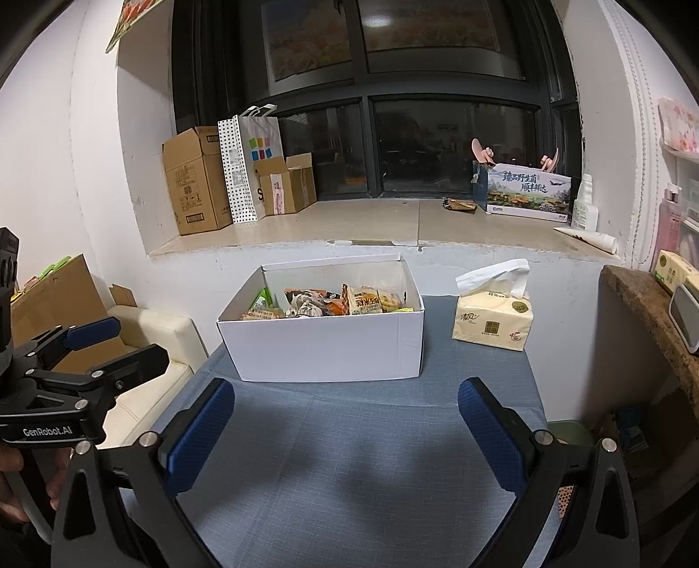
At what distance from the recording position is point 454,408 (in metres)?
0.320

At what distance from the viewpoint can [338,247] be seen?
592 mm

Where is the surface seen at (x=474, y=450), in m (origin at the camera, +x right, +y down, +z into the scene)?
(0.153, 0.197, 0.256)

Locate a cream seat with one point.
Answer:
(146, 333)

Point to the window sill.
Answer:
(371, 223)

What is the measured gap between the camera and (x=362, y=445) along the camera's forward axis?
0.946 ft

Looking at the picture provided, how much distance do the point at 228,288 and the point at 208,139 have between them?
0.540m

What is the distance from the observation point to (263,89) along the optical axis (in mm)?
978

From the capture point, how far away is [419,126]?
896 millimetres

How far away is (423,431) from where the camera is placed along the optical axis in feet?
0.972

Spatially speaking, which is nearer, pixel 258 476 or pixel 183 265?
pixel 258 476

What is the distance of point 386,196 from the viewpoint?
1.036 metres

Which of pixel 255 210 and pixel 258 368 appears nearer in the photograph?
pixel 258 368

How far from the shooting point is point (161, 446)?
0.058 m

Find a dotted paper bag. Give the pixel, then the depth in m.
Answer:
(243, 170), 0.829 m

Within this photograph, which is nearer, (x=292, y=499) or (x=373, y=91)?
(x=292, y=499)

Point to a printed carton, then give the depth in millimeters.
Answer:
[525, 194], 675 millimeters

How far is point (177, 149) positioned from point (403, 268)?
0.887 metres

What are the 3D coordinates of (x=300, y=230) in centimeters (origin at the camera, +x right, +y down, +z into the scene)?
(-12.7, -14.1, 70.2)

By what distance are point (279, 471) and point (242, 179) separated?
89.6cm

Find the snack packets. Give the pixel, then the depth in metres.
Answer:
(331, 302), 0.446 metres

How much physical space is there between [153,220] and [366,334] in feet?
3.044

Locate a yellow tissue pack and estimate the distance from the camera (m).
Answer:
(492, 322), 0.395 m
